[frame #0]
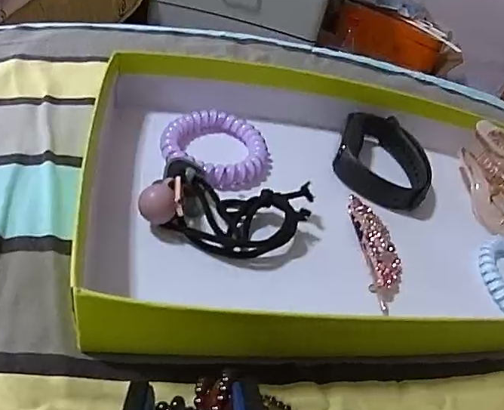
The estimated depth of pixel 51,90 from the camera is 24.2 centimetres.
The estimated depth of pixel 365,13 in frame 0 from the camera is 111.7 centimetres.
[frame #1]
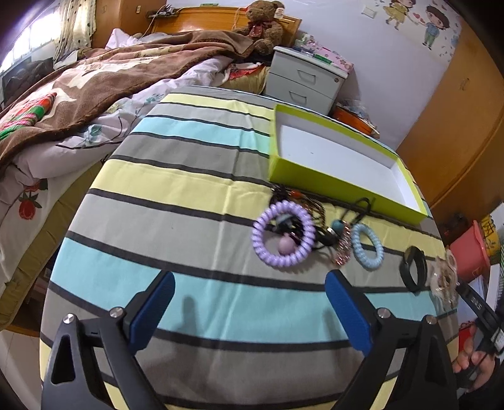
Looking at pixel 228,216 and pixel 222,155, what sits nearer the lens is pixel 228,216.
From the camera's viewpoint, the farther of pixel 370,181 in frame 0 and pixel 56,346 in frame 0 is pixel 370,181 in frame 0.
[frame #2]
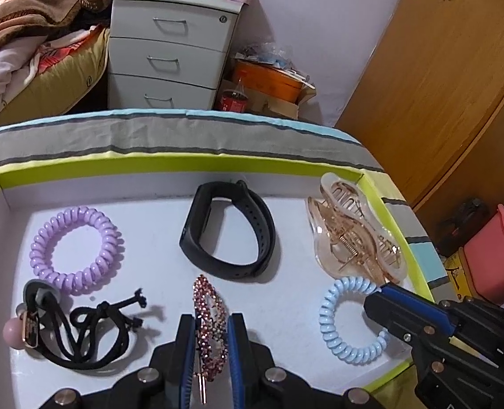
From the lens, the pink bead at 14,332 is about 7.3 centimetres away.
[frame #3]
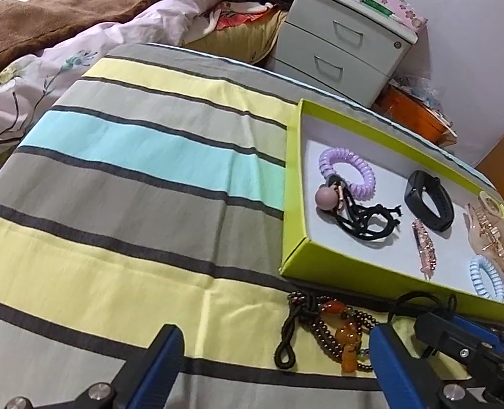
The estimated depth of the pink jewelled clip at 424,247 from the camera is 21.9 centimetres.
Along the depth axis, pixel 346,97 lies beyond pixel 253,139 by 73.1 centimetres.
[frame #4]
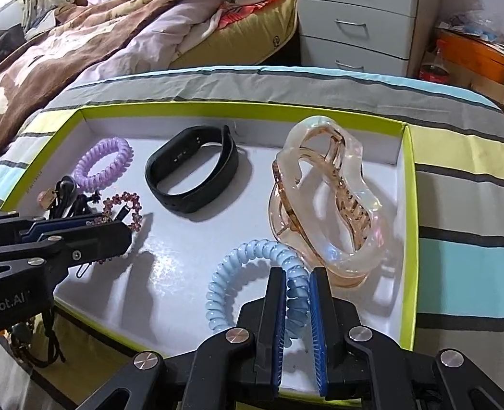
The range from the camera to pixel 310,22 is 81.8 centimetres.
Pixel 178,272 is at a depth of 15.5 centimetres.
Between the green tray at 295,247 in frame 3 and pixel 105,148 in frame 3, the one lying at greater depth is pixel 105,148 in frame 3.
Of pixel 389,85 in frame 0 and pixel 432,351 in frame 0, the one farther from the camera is pixel 389,85 in frame 0.
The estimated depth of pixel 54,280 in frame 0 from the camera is 15.6 centimetres.
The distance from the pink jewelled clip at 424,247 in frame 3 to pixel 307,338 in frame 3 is 13.4 centimetres.
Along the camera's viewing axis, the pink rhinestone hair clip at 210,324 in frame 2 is 11.6 centimetres out.
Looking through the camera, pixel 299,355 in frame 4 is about 11.8 centimetres away.
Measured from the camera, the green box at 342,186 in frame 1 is 19.4 centimetres away.
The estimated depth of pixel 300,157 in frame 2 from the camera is 27.1 centimetres.
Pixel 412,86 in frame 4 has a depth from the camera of 23.3 centimetres.
